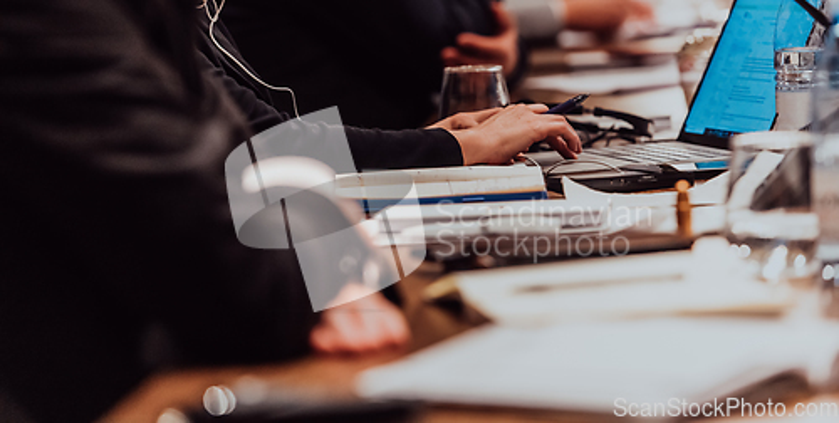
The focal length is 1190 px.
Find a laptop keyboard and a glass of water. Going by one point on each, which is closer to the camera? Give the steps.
Laptop keyboard: at (661, 153), depth ≈ 155.3 cm
Glass of water: at (774, 205), depth ≈ 103.7 cm
Comparison: 103.7 < 155.3
Answer: glass of water
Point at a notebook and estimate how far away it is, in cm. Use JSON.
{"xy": [442, 185], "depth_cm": 125.7}
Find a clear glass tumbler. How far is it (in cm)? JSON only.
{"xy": [472, 89], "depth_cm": 165.8}
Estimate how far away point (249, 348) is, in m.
0.945
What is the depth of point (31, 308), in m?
1.057
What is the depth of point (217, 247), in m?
0.945
